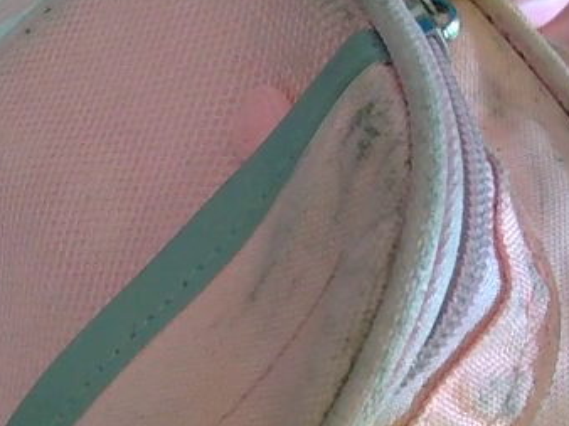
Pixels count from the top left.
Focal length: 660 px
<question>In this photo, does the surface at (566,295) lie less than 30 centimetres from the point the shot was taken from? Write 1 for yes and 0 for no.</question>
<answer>1</answer>
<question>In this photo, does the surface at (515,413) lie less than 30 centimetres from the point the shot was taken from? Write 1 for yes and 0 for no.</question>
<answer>1</answer>
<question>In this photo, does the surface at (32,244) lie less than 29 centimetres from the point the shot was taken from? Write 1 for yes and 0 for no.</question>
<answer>1</answer>
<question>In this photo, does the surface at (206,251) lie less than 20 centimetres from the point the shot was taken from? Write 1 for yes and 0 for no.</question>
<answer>1</answer>
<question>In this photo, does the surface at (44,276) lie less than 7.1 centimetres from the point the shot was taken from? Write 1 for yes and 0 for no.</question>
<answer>0</answer>
